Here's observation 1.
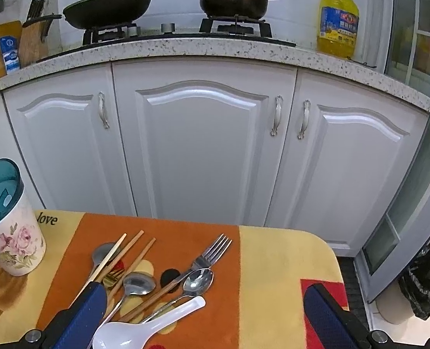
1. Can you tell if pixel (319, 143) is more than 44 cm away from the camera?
Yes.
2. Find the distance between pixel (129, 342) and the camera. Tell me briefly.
It's roughly 19.3 cm from the lens.
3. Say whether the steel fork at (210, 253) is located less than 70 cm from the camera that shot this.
Yes.
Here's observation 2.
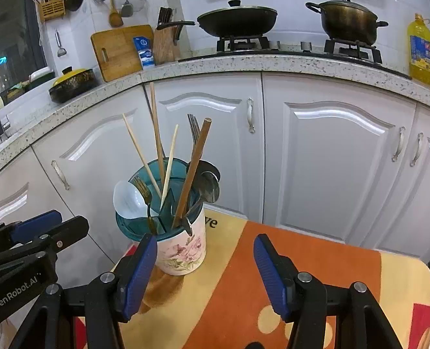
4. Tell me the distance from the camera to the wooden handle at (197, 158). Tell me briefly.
Roughly 15.1 cm.
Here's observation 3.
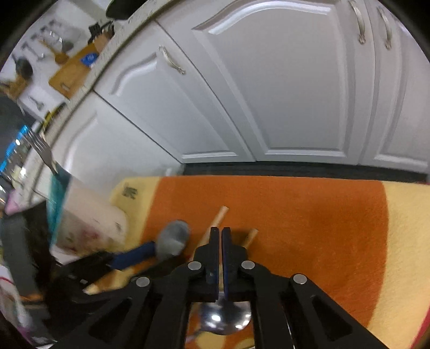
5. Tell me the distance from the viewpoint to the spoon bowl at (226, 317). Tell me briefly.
Its depth is about 10.3 cm.
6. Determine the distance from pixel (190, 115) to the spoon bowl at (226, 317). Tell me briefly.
Estimated: 57.5 cm.
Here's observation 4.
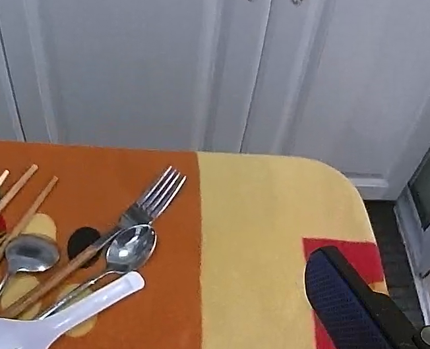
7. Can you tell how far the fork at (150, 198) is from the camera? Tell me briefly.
Depth: 33.2 cm.
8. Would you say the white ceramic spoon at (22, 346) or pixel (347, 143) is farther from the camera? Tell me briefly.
The more distant is pixel (347, 143).
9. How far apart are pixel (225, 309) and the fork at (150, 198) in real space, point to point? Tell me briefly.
That's roughly 11.2 cm.
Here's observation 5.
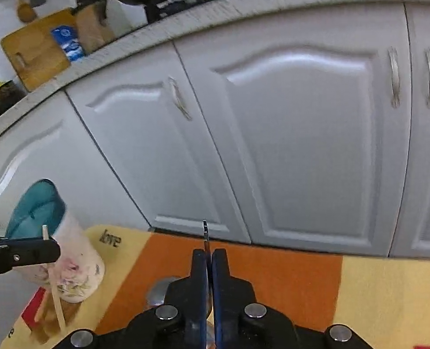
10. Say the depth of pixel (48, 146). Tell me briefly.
Maybe 70.5 cm.
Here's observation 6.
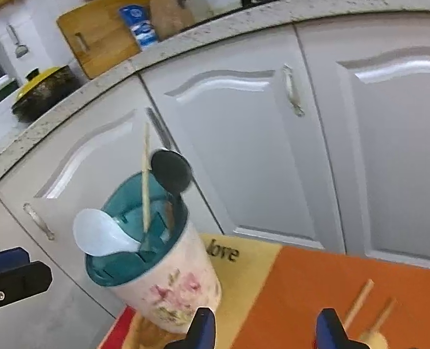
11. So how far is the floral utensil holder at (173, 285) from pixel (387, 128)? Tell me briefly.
About 45.9 cm, straight-line.
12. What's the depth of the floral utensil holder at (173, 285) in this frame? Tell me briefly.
About 25.2 cm.
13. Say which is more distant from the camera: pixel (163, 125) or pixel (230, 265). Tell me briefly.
It would be pixel (163, 125).
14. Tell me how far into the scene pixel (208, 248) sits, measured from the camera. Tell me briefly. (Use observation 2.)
I'd say 31.6 cm.
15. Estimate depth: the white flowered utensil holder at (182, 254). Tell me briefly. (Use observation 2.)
23.7 cm from the camera.
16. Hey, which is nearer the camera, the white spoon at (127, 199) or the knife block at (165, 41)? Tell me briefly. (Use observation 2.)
The white spoon is the nearer one.
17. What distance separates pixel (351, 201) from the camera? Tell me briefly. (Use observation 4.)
Around 36.2 cm.
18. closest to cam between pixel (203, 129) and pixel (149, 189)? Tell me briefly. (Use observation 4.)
Should be pixel (149, 189).
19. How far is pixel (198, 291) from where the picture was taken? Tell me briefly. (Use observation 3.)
Roughly 6.5 cm.
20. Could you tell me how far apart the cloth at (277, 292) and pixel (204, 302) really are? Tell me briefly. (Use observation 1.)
It comes to 9.4 cm.
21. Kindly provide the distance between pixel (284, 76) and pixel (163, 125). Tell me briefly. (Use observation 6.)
Looks like 41.3 cm.
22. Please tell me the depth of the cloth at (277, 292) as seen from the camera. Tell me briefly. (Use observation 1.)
About 26.8 cm.
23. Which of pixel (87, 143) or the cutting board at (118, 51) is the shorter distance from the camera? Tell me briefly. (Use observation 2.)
Pixel (87, 143) is the nearer one.
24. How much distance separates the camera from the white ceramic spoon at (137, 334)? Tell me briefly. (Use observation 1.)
Roughly 20.1 cm.
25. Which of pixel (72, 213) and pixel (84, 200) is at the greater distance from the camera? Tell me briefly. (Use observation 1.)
Looks like pixel (84, 200).
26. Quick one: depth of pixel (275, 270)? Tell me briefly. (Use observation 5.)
About 27.3 cm.
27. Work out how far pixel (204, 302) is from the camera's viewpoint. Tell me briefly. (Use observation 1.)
Approximately 25.1 cm.
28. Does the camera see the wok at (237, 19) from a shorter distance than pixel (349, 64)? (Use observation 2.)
No.
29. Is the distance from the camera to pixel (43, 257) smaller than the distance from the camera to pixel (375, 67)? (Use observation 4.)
Yes.
